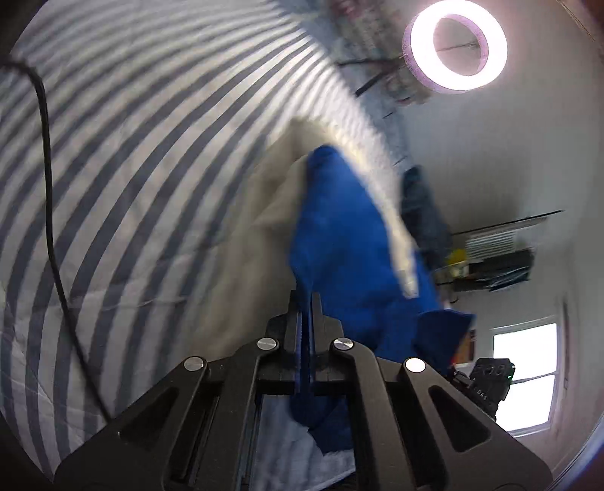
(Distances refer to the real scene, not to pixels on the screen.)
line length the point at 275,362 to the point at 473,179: 7.3 ft
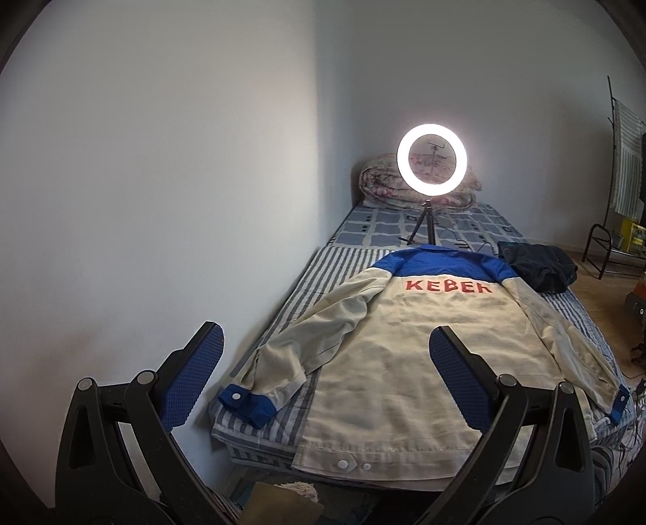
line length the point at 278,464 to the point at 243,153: 2.0 ft
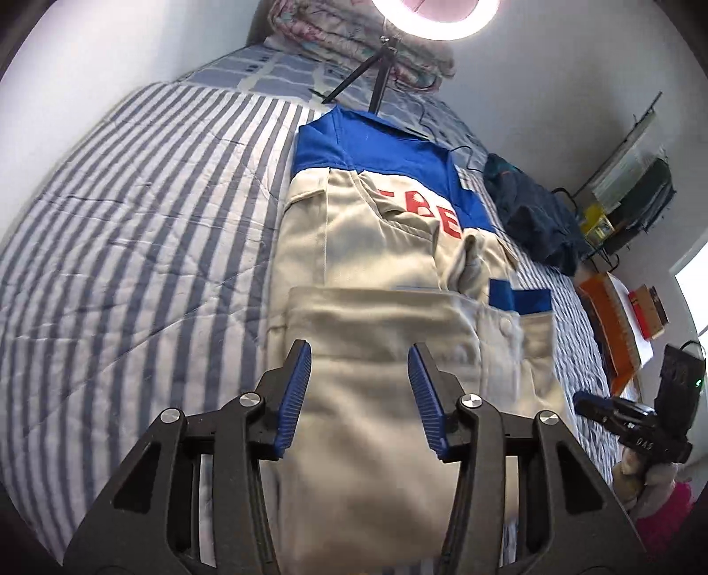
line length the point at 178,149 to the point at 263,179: 0.4 ft
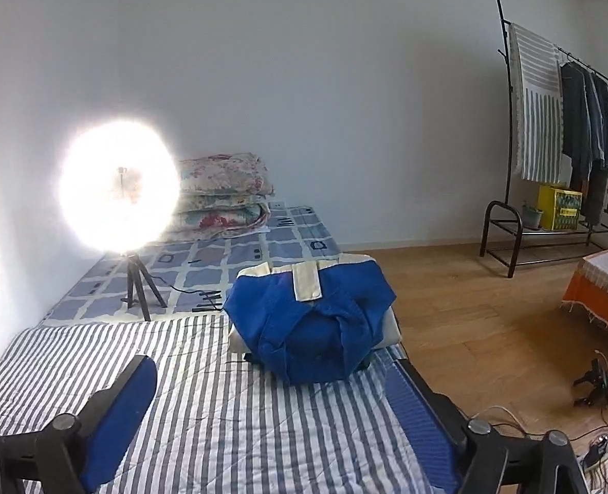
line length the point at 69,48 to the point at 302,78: 3.9 ft
